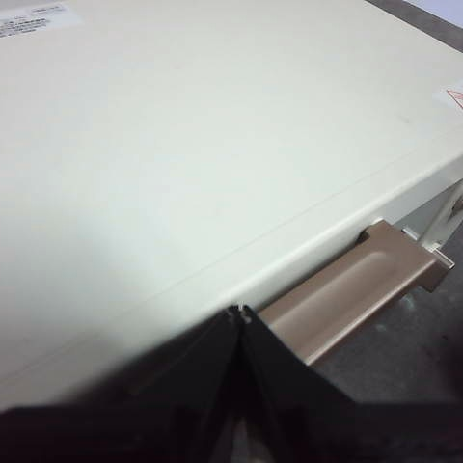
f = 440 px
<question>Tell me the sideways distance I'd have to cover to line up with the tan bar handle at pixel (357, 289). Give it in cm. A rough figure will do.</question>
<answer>right: 4 centimetres</answer>
